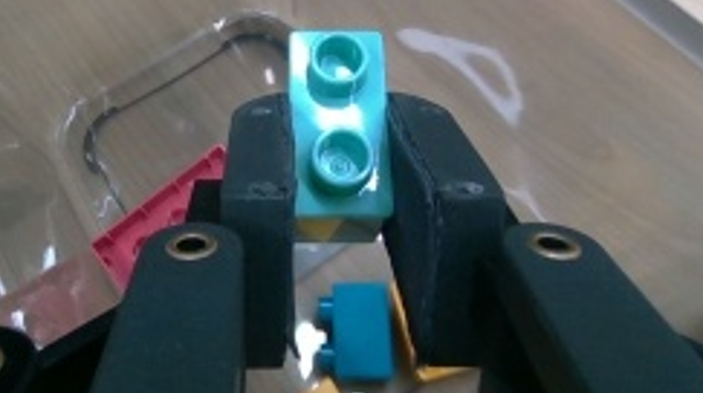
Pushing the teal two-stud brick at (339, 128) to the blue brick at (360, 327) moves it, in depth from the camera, farther
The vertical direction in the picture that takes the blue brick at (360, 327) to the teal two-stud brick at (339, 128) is up.
